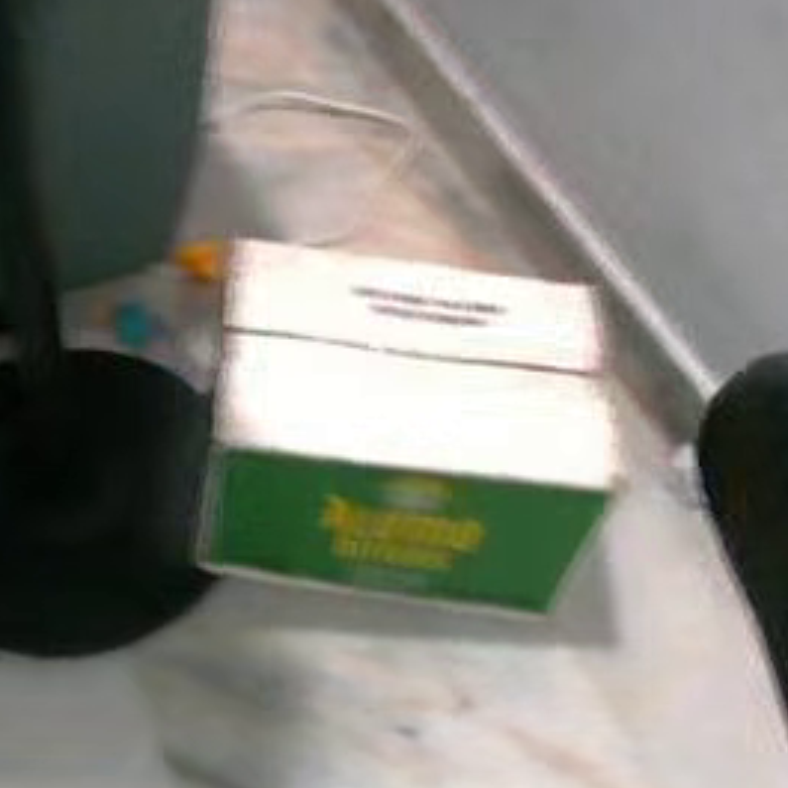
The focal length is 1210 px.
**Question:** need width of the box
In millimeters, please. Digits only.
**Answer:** 272

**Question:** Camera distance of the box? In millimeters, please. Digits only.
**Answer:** 808

